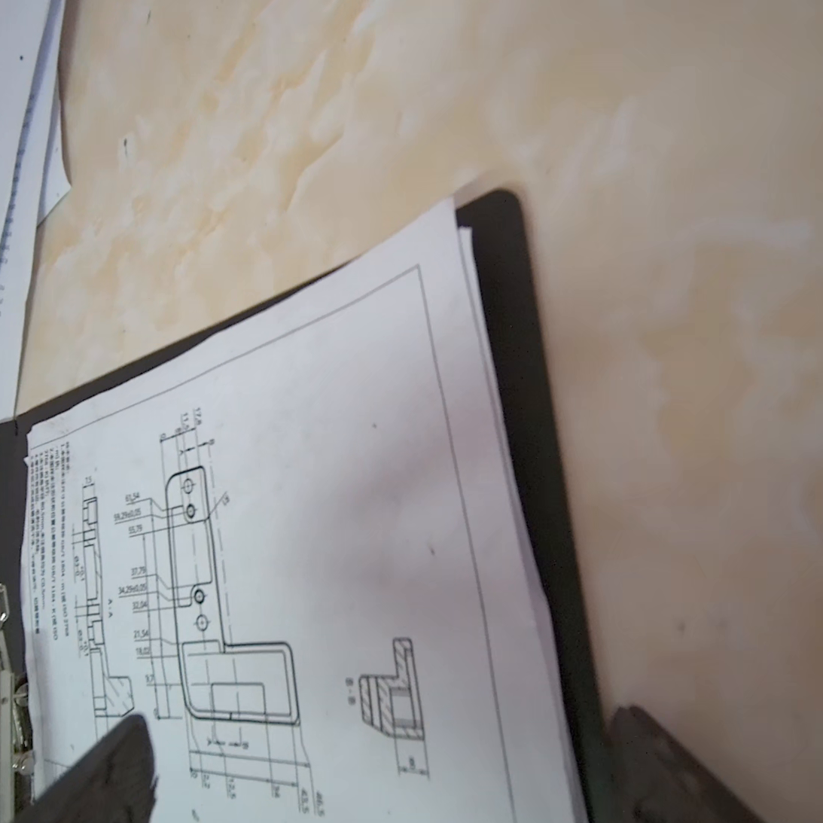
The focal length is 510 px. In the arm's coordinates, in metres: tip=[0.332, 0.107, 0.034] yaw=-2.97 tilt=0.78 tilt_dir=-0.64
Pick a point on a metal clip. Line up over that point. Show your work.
Metal clip: at (7, 760)
Going straight down, the gripper lands at: (432, 698)
Offset right in the picture ~ -0.194 m
Offset up in the picture ~ -0.060 m
Picture right, in the arm's axes = (cos(yaw), sin(yaw)) = (cos(-2.97), sin(-2.97)) = (-0.985, -0.171)
Picture up, in the arm's axes = (-sin(yaw), cos(yaw)) = (0.171, -0.985)
Move = offset right * picture right + offset up * picture up = -0.194 * (-0.985, -0.171) + (-0.060) * (0.171, -0.985) = (0.181, 0.092) m
Target = tip + move = (0.332, 0.107) + (0.181, 0.092) = (0.513, 0.199) m
Length of the move = sqrt(0.181**2 + 0.092**2) = 0.203 m
Lined up before the move (within 0.02 m)? 0.203 >= 0.02, so no
